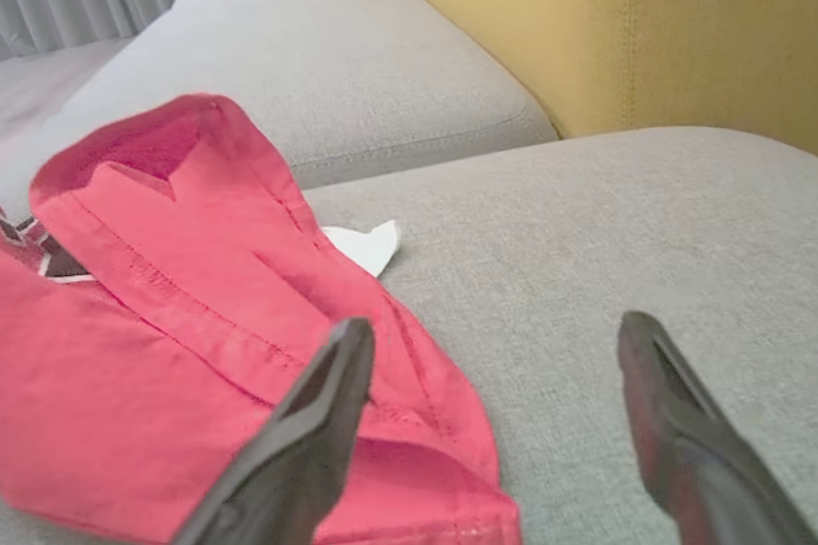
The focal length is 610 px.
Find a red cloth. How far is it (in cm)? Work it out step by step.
Position in the image: (100, 380)
Opposite edges: (60, 523), (363, 270)
Size in pixels = √((363 − 60)² + (523 − 270)²) = 395 px
Real size ≈ 12.2 cm
Distance = focal length × real size / size in pixels = 610 × 12.2 / 395 = 18.8 cm
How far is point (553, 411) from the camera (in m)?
0.198
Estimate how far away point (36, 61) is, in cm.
288.0
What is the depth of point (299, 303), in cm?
21.7
